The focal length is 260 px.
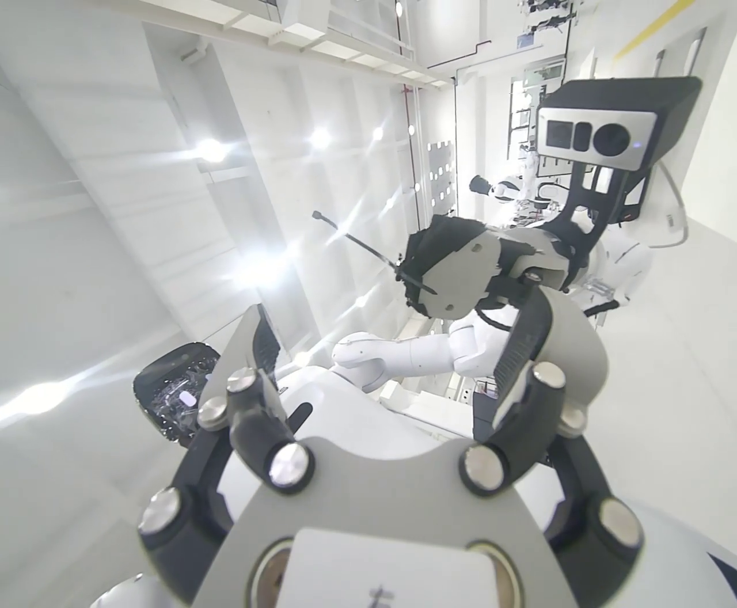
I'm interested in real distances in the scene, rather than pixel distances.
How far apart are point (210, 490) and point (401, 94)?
824.4 cm

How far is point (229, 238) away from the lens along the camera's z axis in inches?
165.67

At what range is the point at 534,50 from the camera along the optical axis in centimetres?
516.0

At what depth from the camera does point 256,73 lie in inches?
162.74

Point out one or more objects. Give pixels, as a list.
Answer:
- zip tie (350, 238)

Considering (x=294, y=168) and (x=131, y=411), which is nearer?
(x=131, y=411)

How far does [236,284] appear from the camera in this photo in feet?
14.41

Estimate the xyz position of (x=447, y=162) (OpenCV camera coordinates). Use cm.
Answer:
(157.9, -336.3, 706.9)

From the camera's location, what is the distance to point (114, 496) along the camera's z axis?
3.39 metres

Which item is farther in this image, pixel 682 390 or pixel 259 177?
pixel 259 177

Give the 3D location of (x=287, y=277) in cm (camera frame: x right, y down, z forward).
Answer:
(-206.8, -12.9, 511.8)

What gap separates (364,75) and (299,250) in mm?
4221

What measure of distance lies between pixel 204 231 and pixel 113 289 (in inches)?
52.27

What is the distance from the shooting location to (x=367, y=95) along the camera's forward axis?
228.97 inches

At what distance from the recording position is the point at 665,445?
162.3cm

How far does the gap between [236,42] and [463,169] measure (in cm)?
530.5

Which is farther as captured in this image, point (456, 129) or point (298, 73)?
point (456, 129)

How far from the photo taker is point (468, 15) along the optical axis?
5.38 m
